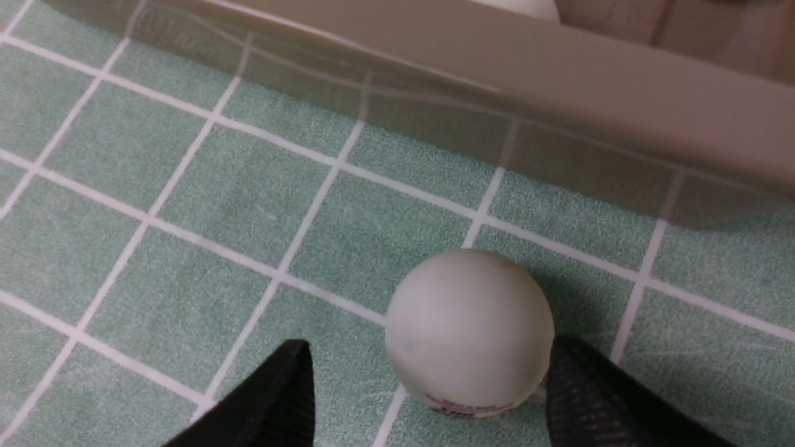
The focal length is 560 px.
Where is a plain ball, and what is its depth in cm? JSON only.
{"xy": [470, 329], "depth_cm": 12.0}
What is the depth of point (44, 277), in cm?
17.3
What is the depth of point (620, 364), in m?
0.15
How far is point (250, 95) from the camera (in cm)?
19.0
